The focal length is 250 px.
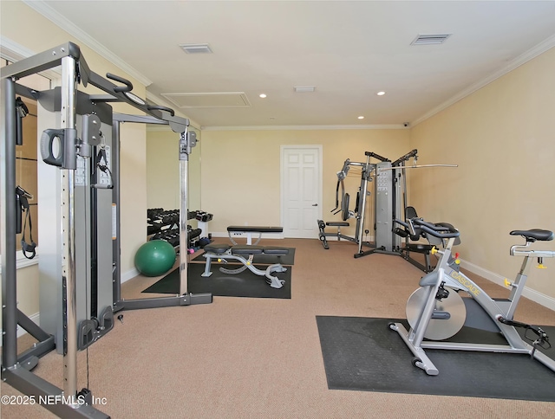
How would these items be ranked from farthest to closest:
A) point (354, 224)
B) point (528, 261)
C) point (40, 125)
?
1. point (354, 224)
2. point (40, 125)
3. point (528, 261)

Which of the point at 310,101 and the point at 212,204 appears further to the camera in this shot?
the point at 212,204

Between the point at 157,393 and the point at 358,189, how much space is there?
5256mm

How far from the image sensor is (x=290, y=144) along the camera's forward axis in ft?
19.4

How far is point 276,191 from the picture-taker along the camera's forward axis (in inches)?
235

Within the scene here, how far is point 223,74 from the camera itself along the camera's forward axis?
10.6ft

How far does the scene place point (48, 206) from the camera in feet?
5.71

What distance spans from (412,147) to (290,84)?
3469 millimetres

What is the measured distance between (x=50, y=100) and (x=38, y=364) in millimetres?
1668

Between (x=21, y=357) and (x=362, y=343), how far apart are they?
2.26m

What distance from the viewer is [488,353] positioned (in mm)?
1769

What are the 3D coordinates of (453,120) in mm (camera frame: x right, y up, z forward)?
(2840, 1431, 3996)

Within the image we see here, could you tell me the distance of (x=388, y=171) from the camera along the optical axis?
181 inches

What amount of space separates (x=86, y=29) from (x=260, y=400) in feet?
11.1

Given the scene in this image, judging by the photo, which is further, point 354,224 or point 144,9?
point 354,224

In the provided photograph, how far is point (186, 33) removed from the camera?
2369mm

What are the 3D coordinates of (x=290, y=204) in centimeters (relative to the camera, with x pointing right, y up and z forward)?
(32, 12, 600)

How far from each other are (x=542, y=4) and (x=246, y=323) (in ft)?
11.7

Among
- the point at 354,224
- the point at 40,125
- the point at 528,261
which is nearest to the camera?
the point at 528,261

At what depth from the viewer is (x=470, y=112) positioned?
3.62m

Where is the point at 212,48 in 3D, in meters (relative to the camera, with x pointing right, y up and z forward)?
(-0.69, 1.70, 2.62)

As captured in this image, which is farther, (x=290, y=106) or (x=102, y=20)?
(x=290, y=106)

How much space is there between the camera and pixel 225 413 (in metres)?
1.26
